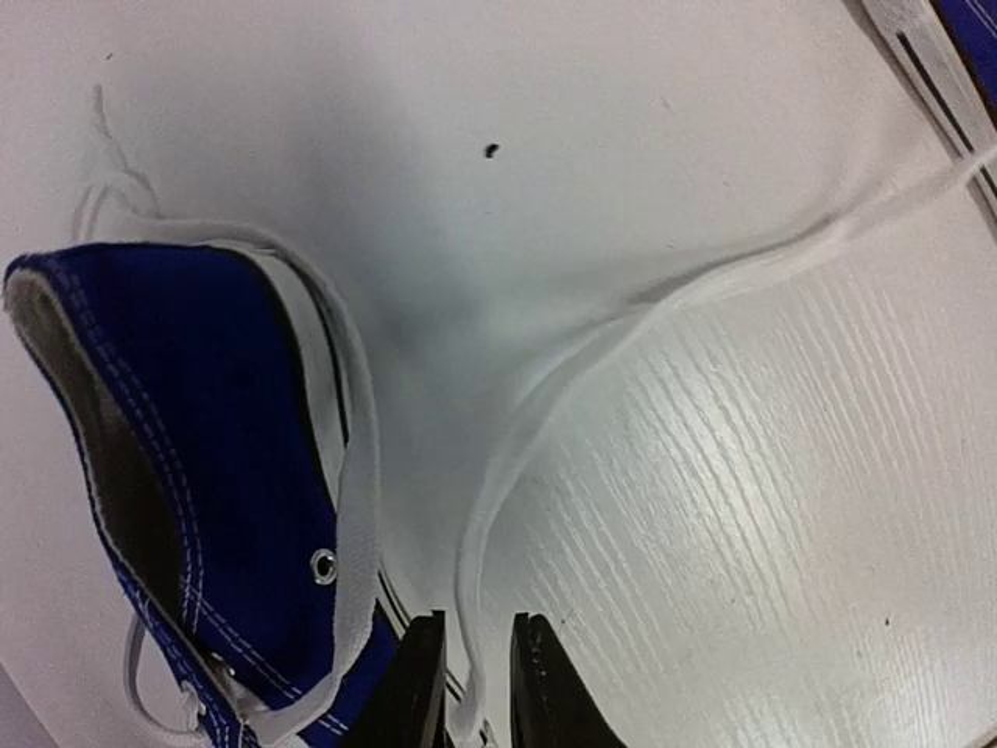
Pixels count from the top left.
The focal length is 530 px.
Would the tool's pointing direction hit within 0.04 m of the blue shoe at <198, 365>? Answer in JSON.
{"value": false}
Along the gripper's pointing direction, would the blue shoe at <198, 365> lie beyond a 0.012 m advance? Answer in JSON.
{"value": true}
